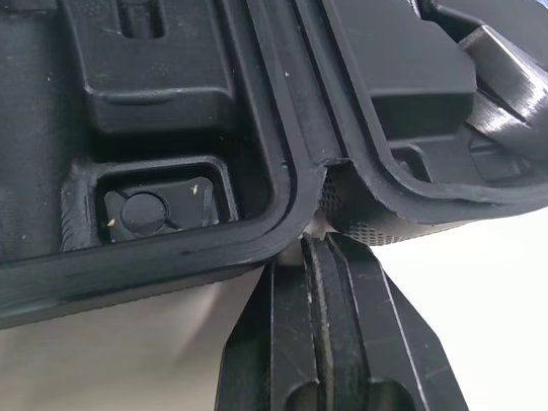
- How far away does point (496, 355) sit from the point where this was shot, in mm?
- It's about 109 millimeters away.
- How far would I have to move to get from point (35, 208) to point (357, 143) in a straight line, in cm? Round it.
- 6 centimeters or so.
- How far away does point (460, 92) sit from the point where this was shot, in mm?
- The camera is 100 millimeters from point (460, 92).
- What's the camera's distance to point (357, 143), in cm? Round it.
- Around 8 centimeters.
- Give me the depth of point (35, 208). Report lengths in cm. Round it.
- About 8 centimeters from the camera.
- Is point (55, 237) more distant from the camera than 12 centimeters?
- No
